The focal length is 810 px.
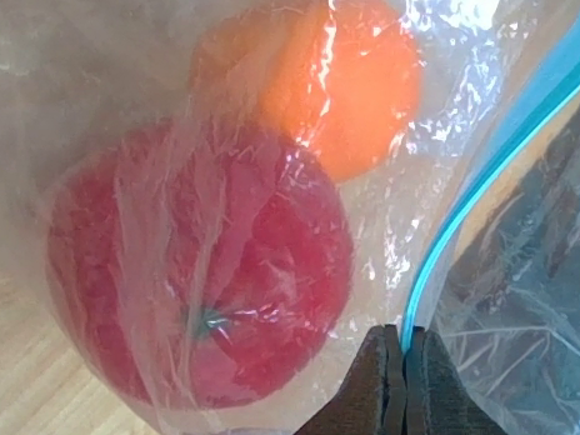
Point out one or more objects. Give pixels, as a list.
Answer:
- red fruit [200,269]
- light-blue zipper [575,73]

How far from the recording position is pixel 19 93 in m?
0.307

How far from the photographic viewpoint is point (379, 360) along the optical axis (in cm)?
12.2

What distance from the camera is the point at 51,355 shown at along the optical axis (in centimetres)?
32.9

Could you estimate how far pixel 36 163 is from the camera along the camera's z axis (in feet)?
1.016

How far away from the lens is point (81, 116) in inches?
12.39
